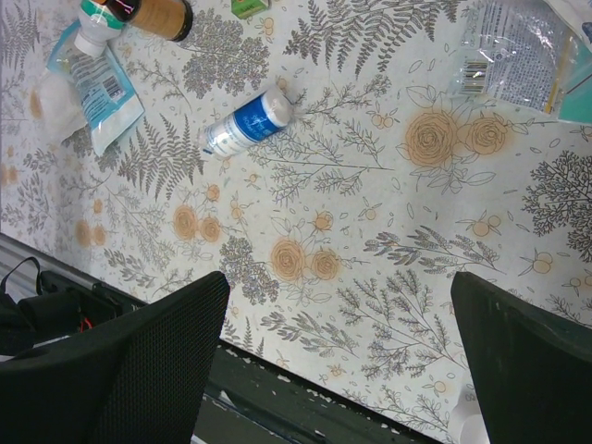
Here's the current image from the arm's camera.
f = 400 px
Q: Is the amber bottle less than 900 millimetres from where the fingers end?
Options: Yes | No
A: Yes
